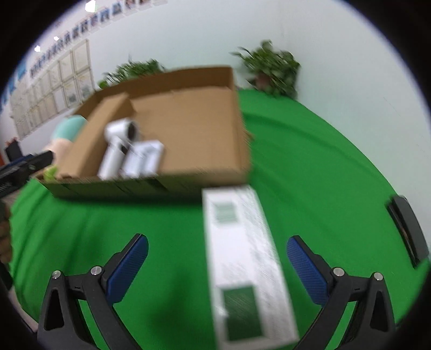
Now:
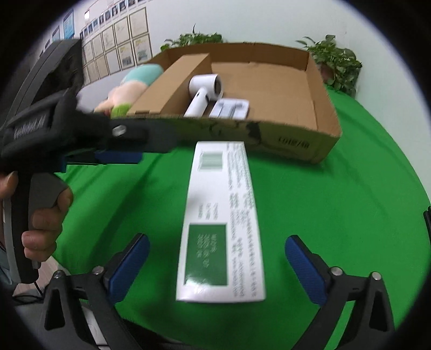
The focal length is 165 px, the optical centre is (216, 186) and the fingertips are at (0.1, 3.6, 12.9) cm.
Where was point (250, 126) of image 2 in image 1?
[150, 182]
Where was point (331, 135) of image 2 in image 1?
[237, 171]
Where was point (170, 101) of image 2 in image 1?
[86, 162]
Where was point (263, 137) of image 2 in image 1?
[168, 188]
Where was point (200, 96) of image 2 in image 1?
[113, 148]
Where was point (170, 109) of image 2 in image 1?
[89, 168]
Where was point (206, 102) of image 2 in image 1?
[121, 153]
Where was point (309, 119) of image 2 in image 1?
[226, 150]
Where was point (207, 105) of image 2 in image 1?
[123, 155]
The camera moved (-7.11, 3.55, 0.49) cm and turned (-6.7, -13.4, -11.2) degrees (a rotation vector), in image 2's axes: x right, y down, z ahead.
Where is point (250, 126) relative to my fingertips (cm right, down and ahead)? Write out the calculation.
Same point in image 1: (150, 182)
Lens distortion: too large to triangulate
Estimated depth ~ 17.5 cm
Right of the camera ~ 3.7 cm
Down from the camera ~ -6.8 cm
From the fingertips = (right, down, depth) - fingertips = (3.7, -6.8, 17.5) - (0.1, 3.6, 12.9) = (3.6, -10.4, 4.6) cm
Between the fingers? no
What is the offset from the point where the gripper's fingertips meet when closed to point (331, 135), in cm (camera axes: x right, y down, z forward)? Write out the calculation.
Same point in image 1: (237, 171)
Lens distortion: too large to triangulate
Estimated depth ~ 14.6 cm
Right of the camera ~ 12.8 cm
Down from the camera ~ -5.7 cm
From the fingertips = (right, down, depth) - fingertips = (12.8, -5.7, 14.6) - (0.1, 3.6, 12.9) = (12.7, -9.3, 1.7) cm
Between the fingers? no
